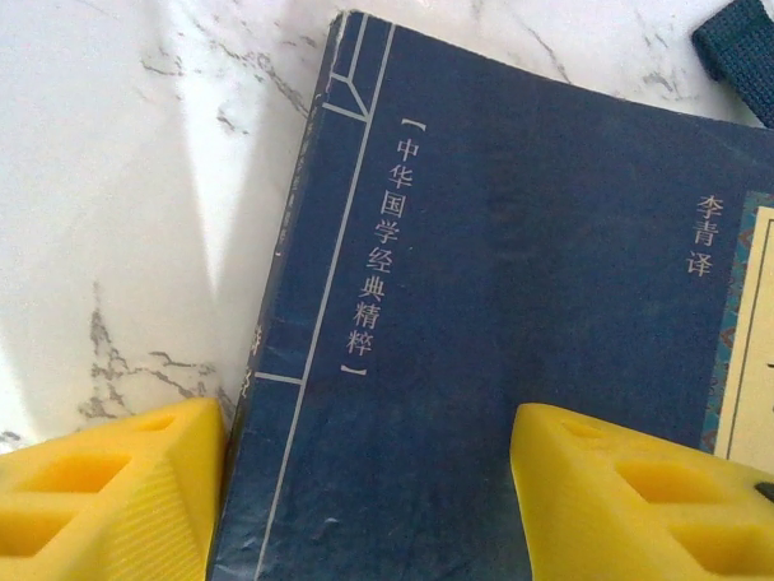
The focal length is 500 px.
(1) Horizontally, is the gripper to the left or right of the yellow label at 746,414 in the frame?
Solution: left
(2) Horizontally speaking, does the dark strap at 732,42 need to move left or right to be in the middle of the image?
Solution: left
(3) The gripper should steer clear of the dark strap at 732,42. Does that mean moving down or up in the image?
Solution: down
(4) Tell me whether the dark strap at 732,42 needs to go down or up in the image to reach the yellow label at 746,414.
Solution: down
